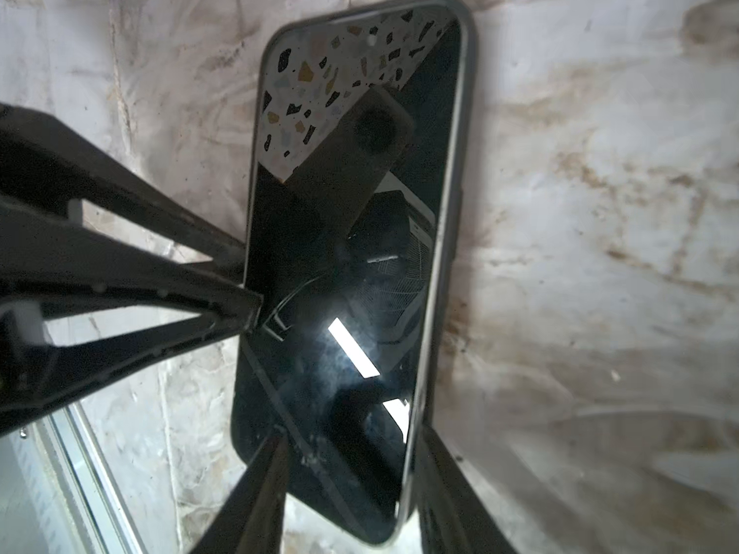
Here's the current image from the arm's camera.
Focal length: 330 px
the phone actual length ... 0.154 m.
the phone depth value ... 0.102 m.
